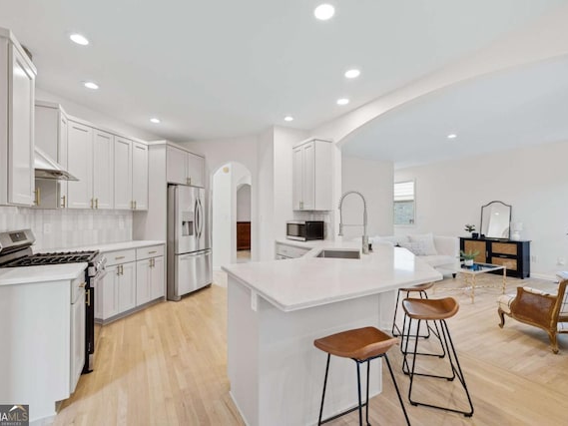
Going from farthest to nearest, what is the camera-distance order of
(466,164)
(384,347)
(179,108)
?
(466,164) → (179,108) → (384,347)

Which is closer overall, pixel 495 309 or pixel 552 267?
pixel 495 309

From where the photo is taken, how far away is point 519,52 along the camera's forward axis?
7.07 feet

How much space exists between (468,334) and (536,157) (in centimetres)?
489

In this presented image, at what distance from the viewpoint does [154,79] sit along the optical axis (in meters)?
2.90

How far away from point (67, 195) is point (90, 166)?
0.47 meters

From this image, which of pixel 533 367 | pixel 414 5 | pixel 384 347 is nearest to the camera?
pixel 384 347

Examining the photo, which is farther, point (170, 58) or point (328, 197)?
point (328, 197)

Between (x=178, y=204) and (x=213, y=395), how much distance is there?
285cm

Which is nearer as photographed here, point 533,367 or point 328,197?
point 533,367

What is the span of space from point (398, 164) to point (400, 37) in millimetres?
6011

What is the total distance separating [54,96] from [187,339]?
319 cm

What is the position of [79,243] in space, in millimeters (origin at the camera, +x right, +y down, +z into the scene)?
(-2570, 388, 3457)

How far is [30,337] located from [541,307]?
4329mm

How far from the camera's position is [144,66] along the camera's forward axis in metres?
2.65

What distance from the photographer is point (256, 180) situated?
4786 mm

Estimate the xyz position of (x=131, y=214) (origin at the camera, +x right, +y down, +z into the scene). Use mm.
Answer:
(-2361, 30, 4256)

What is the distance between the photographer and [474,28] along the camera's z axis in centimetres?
212

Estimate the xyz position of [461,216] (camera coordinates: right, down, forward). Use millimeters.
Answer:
(4549, 100, 7013)

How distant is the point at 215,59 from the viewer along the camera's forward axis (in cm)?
255

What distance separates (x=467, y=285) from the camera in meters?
5.02

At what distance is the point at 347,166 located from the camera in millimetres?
6738

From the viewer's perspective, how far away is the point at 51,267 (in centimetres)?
202
